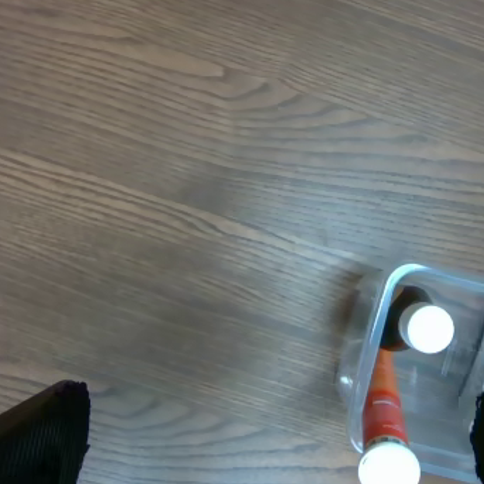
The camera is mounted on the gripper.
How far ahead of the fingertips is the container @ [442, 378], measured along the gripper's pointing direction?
237 mm

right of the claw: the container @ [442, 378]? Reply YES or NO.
YES

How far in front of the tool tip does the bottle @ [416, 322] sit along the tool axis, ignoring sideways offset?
162 mm

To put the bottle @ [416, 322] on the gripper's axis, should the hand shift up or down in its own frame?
down

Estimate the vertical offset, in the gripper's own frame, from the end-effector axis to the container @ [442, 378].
down 209 mm

